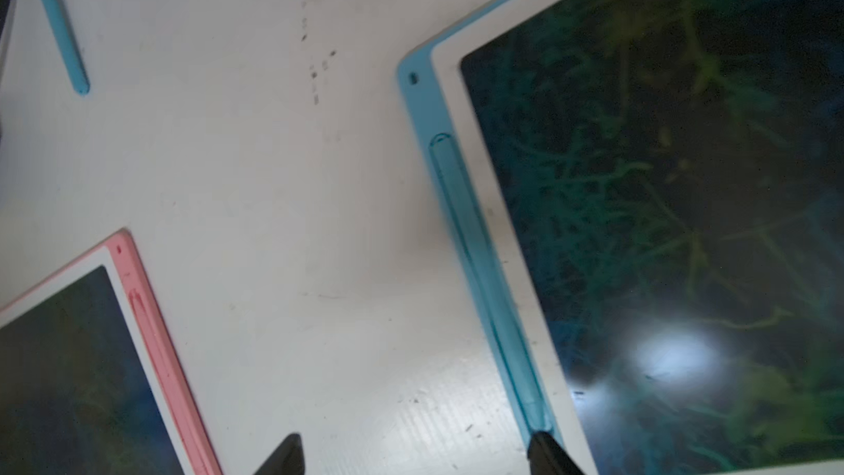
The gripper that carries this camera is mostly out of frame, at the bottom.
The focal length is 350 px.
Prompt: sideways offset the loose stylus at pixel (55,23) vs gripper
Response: Left 21.6 centimeters.

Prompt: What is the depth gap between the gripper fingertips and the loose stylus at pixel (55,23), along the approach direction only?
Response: 18.4 centimeters.

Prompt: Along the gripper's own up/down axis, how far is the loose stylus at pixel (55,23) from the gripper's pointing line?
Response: Up 11.3 centimeters.

